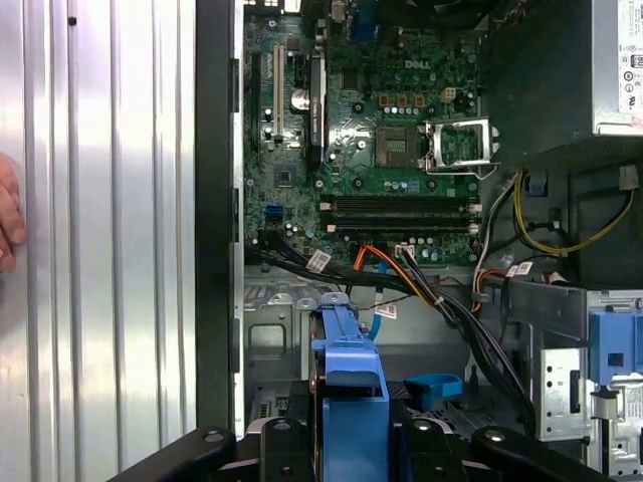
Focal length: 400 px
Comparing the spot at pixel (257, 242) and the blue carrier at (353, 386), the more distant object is the spot at pixel (257, 242).
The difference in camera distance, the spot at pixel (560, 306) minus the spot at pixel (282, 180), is -3.8 inches.
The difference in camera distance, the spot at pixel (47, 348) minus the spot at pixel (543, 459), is 11.1 inches.
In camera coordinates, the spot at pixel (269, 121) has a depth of 15.0 inches.
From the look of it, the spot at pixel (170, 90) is 15.6 inches from the camera.
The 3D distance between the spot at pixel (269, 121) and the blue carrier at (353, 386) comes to 12.1 inches.
